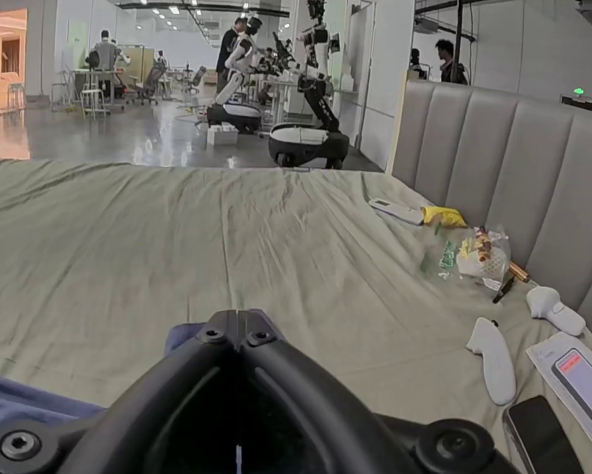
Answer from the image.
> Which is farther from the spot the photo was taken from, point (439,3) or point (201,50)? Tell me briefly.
Farther: point (439,3)
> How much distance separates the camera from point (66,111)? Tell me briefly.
4.3 meters or so.
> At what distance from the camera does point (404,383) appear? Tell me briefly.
Estimated at 0.3 meters.
